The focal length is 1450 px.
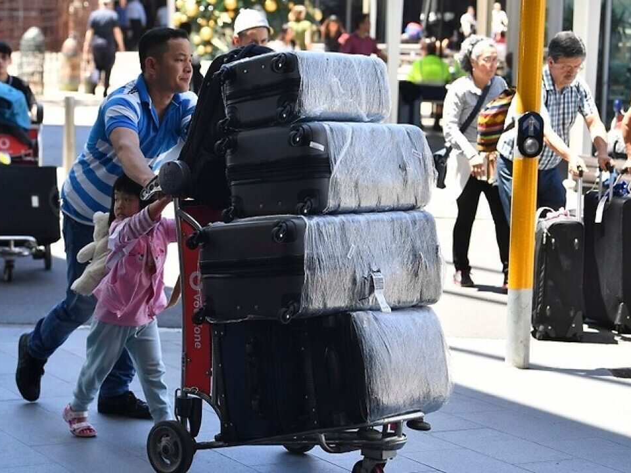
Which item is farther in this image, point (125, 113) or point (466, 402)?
point (466, 402)

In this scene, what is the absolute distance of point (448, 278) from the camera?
36.3 ft

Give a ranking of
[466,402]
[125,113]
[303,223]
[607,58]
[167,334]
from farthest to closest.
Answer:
1. [607,58]
2. [167,334]
3. [466,402]
4. [125,113]
5. [303,223]

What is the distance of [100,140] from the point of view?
6.12m

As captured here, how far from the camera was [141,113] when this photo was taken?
19.7 ft

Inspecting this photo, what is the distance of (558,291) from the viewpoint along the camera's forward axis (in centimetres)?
871

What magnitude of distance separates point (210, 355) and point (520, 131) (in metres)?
2.66

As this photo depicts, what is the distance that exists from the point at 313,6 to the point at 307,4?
0.15m

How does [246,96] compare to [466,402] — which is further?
[466,402]

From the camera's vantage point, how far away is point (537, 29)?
741 cm

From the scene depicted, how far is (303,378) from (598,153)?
430 centimetres

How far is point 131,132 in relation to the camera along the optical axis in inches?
230

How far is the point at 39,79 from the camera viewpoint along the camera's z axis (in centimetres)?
2921

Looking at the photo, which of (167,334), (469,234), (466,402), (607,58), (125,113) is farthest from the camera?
(607,58)

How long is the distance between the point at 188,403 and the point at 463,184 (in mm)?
5566

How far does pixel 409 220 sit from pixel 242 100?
0.73 m

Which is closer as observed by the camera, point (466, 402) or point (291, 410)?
point (291, 410)

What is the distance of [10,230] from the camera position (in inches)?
410

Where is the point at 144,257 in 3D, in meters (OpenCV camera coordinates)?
(-0.69, 0.08, 5.84)

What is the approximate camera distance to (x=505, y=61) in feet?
71.2

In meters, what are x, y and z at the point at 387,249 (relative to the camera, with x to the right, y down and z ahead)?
(0.25, 0.04, 5.00)

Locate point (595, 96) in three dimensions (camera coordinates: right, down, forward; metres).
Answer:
(3.71, -1.85, 19.22)

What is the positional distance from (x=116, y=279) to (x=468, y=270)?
5.14 metres
